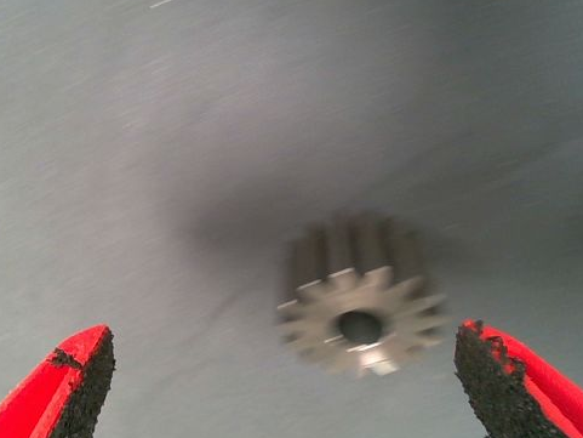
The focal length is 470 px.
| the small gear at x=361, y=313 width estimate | 4 cm |
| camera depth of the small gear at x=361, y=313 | 13 cm |
